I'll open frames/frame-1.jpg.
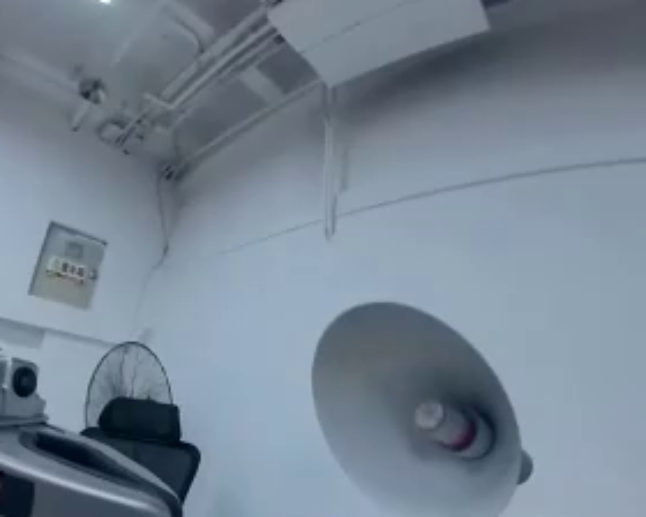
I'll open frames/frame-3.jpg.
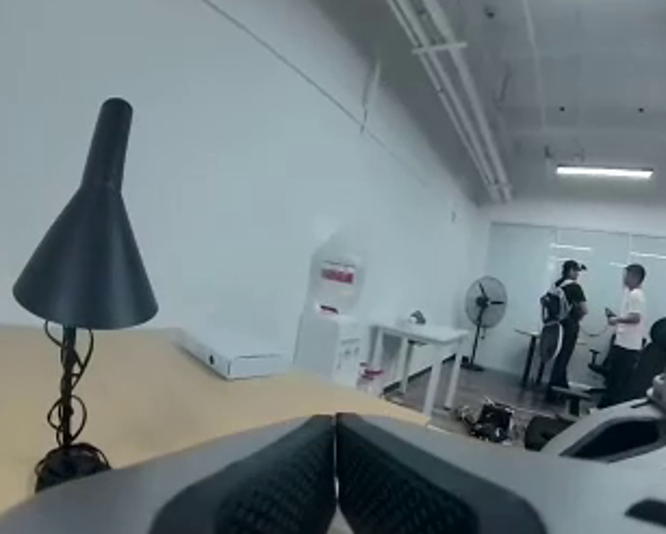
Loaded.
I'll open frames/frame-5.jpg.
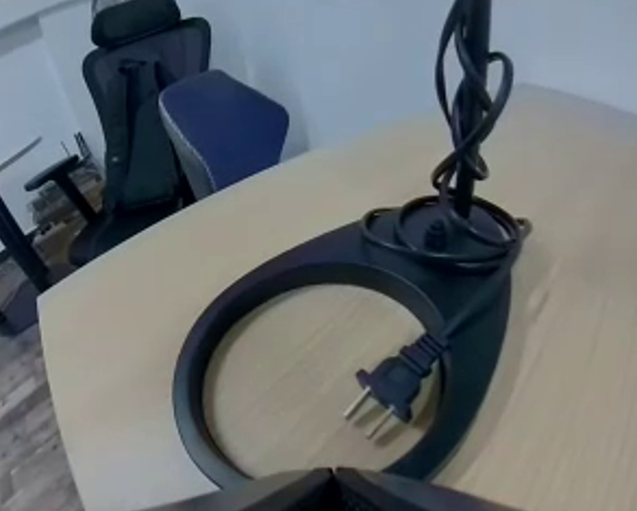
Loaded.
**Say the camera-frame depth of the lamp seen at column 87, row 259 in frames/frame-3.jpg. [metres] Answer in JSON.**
{"estimate_m": 0.26}

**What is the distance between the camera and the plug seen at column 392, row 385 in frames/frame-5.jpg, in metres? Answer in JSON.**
{"estimate_m": 0.13}

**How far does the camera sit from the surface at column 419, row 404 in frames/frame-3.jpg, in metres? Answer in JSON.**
{"estimate_m": 3.00}

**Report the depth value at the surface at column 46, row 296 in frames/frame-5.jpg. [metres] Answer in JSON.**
{"estimate_m": 0.24}

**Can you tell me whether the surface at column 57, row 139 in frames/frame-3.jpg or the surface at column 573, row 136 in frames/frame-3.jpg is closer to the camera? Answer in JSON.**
{"estimate": "surface at column 57, row 139 in frames/frame-3.jpg"}

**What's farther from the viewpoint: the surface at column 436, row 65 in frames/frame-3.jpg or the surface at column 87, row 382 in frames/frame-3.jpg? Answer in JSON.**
{"estimate": "surface at column 436, row 65 in frames/frame-3.jpg"}

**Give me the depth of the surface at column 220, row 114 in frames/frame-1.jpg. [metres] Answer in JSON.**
{"estimate_m": 2.63}

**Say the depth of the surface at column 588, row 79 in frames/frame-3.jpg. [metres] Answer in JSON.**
{"estimate_m": 2.97}

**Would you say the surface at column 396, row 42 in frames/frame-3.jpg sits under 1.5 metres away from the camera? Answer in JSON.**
{"estimate": false}

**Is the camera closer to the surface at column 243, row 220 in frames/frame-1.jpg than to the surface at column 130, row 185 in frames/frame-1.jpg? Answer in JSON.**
{"estimate": true}

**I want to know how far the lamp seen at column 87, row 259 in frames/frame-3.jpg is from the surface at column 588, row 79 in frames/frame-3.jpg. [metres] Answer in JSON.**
{"estimate_m": 4.79}

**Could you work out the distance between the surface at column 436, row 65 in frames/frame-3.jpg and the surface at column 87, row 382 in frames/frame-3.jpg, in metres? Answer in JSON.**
{"estimate_m": 2.74}

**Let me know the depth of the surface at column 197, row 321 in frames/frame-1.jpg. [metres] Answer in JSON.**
{"estimate_m": 2.11}

